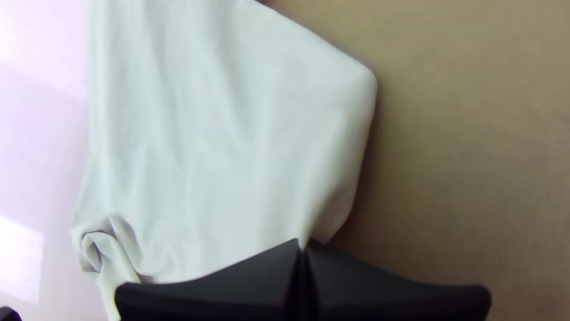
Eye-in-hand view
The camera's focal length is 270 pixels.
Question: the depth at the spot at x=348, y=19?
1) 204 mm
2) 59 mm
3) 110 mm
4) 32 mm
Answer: 1) 204 mm

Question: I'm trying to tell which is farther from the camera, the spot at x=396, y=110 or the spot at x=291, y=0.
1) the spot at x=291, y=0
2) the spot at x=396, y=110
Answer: 1) the spot at x=291, y=0

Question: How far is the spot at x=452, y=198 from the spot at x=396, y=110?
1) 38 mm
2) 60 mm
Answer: 2) 60 mm

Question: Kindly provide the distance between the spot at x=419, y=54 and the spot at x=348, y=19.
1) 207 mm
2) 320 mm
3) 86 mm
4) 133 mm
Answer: 3) 86 mm

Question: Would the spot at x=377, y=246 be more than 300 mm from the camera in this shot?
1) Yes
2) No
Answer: 2) No

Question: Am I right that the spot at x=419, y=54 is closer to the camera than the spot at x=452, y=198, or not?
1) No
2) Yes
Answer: 1) No

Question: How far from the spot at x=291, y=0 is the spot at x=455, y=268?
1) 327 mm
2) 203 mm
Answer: 1) 327 mm

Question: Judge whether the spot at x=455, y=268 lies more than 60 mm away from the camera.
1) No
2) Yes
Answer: 2) Yes

